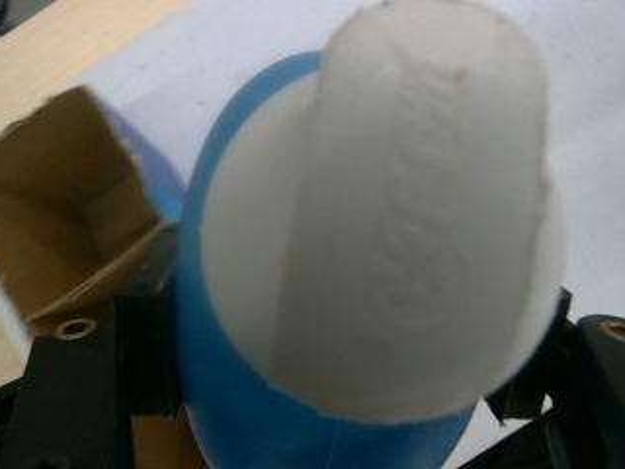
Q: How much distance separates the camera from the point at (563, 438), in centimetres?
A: approx. 7.8 centimetres
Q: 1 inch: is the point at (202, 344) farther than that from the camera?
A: yes
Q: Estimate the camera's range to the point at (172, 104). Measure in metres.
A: approx. 0.397 metres
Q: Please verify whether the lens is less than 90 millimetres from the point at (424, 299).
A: yes
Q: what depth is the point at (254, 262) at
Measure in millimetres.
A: approx. 67 millimetres
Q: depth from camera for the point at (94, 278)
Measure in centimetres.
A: approx. 22.3 centimetres
